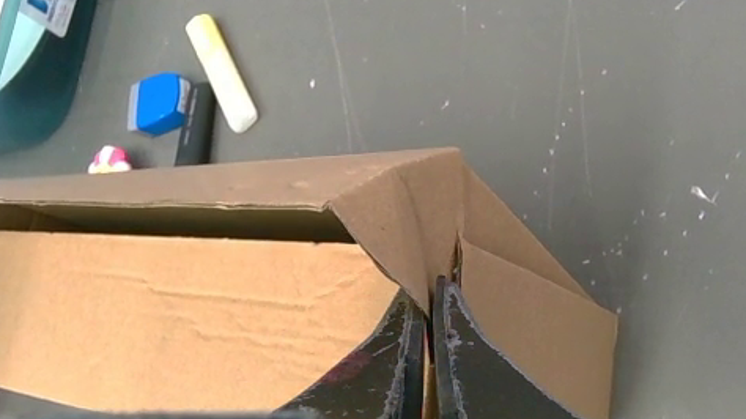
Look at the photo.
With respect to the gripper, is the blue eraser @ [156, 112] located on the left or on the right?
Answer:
Easy: left.
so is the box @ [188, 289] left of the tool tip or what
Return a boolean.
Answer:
true
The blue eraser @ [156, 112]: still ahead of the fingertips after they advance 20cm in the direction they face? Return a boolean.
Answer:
true
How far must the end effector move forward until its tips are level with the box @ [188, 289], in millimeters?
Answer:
About 26mm, forward only.
